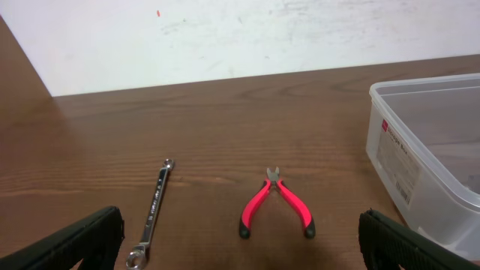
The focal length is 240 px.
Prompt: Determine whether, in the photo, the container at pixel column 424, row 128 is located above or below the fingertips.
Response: above

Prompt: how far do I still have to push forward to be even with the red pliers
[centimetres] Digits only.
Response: 18.1

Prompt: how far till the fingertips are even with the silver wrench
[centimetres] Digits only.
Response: 9.8

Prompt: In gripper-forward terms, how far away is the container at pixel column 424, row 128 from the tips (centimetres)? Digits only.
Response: 23.6

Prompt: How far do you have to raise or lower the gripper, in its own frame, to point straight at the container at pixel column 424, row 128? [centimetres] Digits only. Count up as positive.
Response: -6.7

